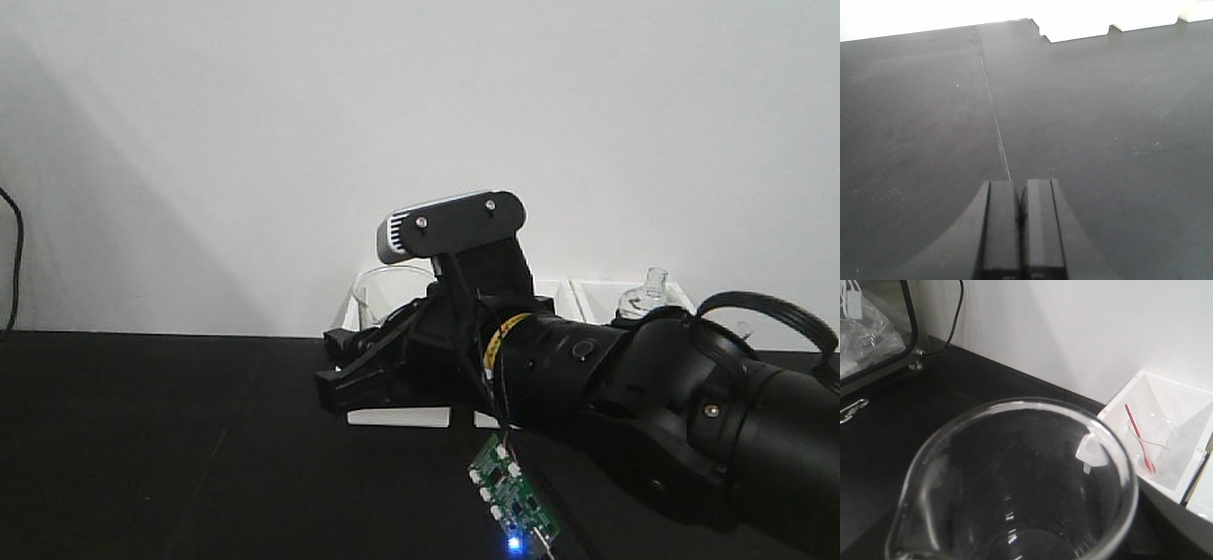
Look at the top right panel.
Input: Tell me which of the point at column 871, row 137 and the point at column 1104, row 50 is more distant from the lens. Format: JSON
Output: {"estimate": "point at column 1104, row 50"}
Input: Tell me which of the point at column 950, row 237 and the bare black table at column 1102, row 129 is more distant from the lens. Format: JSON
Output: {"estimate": "bare black table at column 1102, row 129"}
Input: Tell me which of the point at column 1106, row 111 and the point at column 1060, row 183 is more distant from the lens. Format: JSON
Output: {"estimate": "point at column 1106, row 111"}
